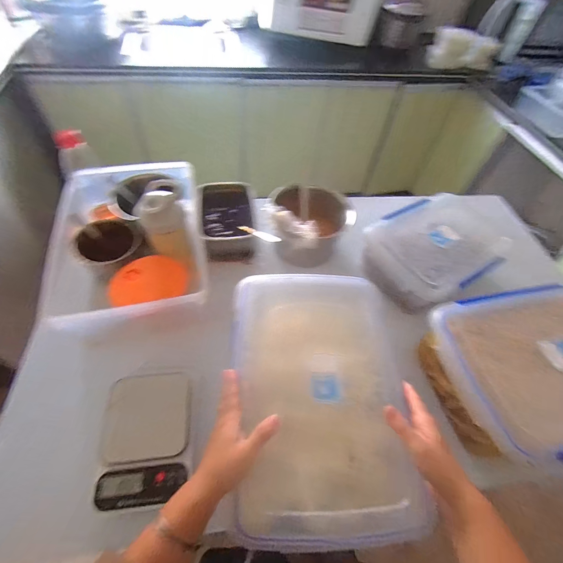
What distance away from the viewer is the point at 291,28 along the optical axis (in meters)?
1.463

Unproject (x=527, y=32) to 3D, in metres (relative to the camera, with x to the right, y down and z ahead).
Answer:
(1.174, -1.189, 1.400)

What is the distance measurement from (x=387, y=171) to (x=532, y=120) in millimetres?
787

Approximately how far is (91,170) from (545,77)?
196.6 cm

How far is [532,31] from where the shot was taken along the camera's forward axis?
1.389 metres

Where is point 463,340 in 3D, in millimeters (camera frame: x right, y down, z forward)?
(293, 95, 473)

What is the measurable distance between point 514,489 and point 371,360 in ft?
4.069

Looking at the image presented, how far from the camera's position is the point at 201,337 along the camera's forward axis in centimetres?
49.8

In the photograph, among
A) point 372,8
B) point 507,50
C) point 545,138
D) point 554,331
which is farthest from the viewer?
point 507,50

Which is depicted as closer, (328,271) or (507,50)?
(328,271)

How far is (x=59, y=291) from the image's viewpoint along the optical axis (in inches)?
20.08

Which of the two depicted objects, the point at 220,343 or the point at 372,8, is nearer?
the point at 220,343

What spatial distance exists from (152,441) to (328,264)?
50.2 cm

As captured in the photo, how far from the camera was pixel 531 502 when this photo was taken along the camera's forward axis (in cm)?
110.6

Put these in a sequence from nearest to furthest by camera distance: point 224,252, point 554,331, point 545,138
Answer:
point 554,331, point 224,252, point 545,138

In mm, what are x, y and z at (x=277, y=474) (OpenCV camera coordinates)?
(-5, 238, 361)

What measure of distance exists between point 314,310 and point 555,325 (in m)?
0.415

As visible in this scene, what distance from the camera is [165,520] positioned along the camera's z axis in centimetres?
27.7

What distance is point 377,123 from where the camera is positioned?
1.697 meters

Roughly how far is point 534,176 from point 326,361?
1448 mm

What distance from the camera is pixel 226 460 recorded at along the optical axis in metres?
0.306

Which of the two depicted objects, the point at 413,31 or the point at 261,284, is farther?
the point at 413,31

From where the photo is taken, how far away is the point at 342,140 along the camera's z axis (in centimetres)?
175.3
